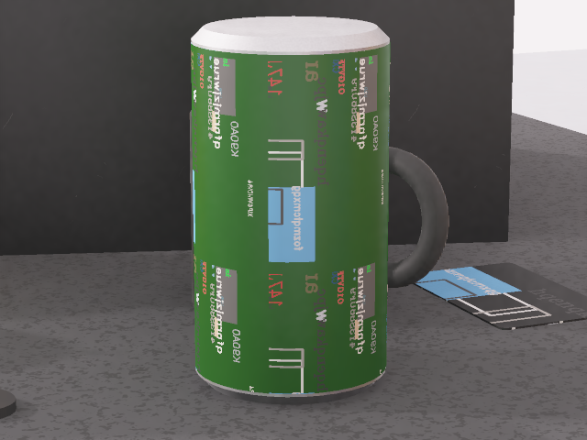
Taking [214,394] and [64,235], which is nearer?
[214,394]

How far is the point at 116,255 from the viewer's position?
78.3 cm

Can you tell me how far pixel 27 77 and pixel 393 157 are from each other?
0.621 ft

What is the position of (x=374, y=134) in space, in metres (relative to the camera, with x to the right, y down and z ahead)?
(0.026, -0.028, 0.578)

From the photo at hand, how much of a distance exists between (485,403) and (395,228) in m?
0.22

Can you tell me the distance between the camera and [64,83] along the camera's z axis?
76.9 centimetres

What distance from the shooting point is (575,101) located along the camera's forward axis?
5150mm

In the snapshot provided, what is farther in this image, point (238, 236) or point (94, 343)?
point (94, 343)

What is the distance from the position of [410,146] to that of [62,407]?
0.26 meters

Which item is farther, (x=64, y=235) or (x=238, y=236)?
(x=64, y=235)

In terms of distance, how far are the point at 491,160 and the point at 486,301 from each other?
0.11 metres

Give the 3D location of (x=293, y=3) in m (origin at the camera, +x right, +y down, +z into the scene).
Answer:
(0.000, -0.094, 0.772)

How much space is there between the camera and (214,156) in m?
0.58

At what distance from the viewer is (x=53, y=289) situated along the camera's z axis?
0.73 m

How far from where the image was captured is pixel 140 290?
727 mm

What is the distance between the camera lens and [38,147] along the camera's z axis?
2.539 ft

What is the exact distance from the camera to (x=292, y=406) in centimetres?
58.6
